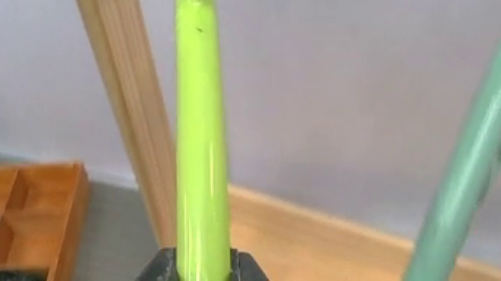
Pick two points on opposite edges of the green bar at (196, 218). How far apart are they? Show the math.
True size: about 1.1 cm
Edges: (178, 218), (228, 218)
Size in the image = 228 - 178 = 50 px
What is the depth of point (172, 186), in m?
0.544
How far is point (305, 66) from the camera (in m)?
0.592
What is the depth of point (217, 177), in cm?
13.3
